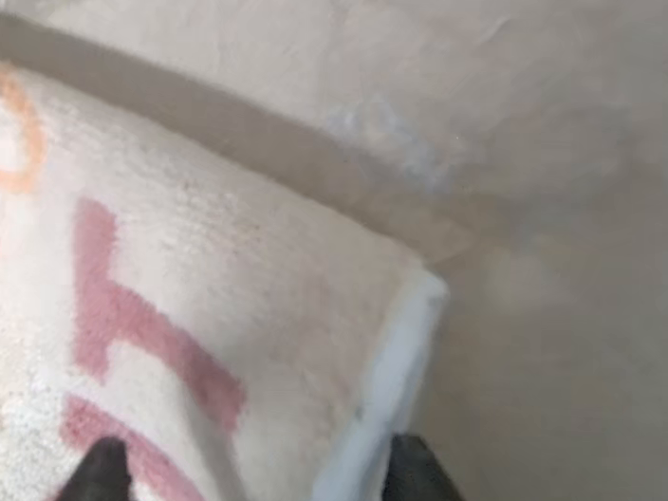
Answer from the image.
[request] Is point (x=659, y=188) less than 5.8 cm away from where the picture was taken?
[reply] no
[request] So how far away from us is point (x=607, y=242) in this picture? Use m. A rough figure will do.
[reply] I'd say 0.11 m.
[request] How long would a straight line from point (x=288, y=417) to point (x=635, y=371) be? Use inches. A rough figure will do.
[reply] Roughly 2 in.
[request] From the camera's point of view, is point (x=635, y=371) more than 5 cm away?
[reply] yes
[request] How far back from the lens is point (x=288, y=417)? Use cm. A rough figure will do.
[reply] Its depth is about 11 cm.
